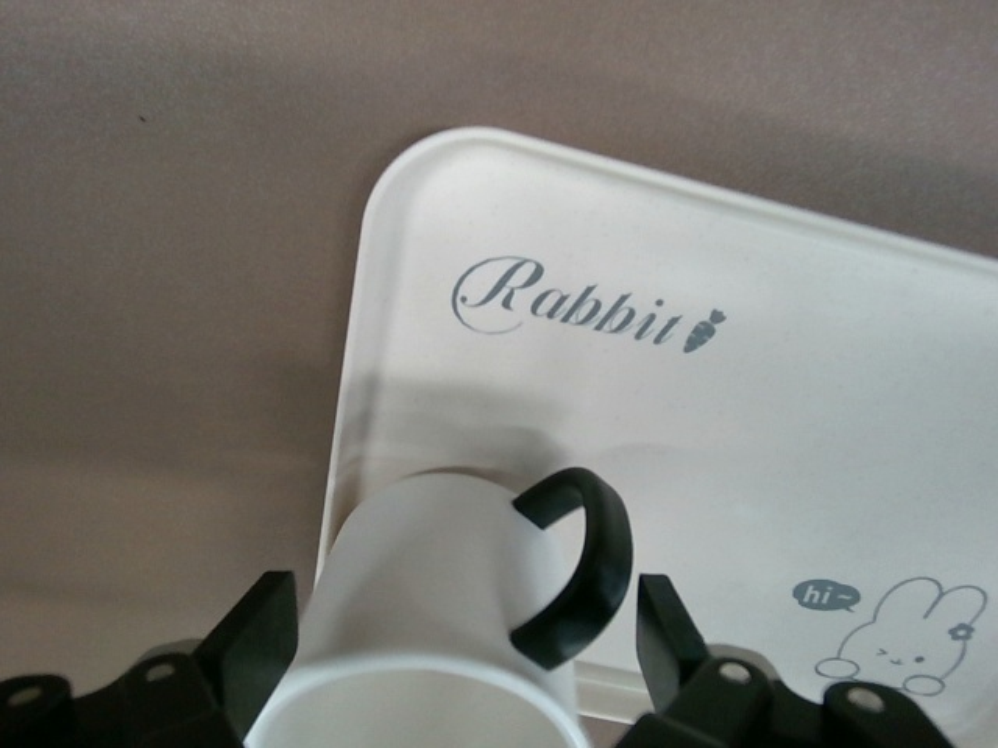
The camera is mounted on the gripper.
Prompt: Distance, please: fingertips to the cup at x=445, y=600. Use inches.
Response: 0.3 in

